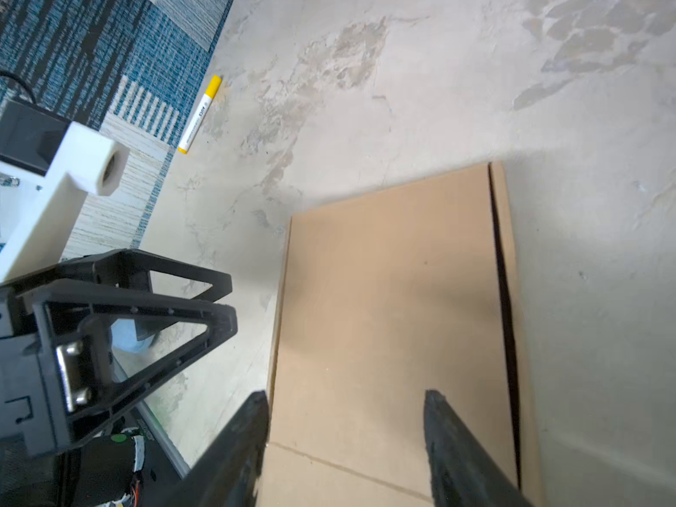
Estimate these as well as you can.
Is the arm lined up on the box at pixel (382, 303), give or take 1.7 inches? -> Yes
How far ahead, along the approach direction, is the box at pixel (382, 303) from the gripper fingers? Use inches. -> Approximately 2.9 inches
